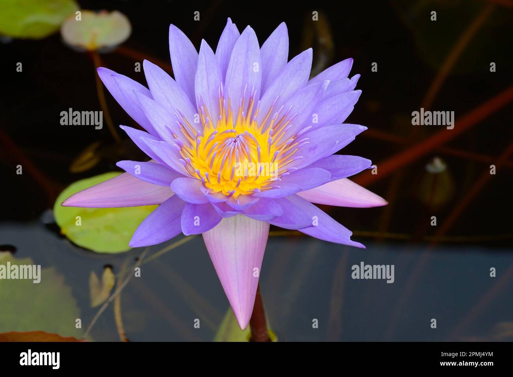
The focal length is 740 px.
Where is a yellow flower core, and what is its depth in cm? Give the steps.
Location: (239, 149)
Opposite edges: (180, 152), (307, 142)
Size in the image = √((307 - 180)² + (152 - 142)²) = 127 px
Real size ≈ 4.8 cm
Depth = focal length × real size / size in the image = 740 × 4.8 / 127 = 28.0 cm
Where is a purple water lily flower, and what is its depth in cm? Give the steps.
Location: (237, 152)
Opposite edges: (62, 203), (365, 129)
Size in the image = √((365 - 62)² + (203 - 129)²) = 312 px
Real size ≈ 11.6 cm
Depth = focal length × real size / size in the image = 740 × 11.6 / 312 = 27.5 cm
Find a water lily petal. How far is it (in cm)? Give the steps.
Location: (238, 260)
Opposite edges: (236, 216), (242, 329)
Size in the image = √((242 - 236)² + (329 - 216)²) = 113 px
Real size ≈ 4.1 cm
Depth = focal length × real size / size in the image = 740 × 4.1 / 113 = 26.8 cm
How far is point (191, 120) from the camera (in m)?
0.283
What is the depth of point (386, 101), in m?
0.375
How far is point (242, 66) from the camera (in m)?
0.283
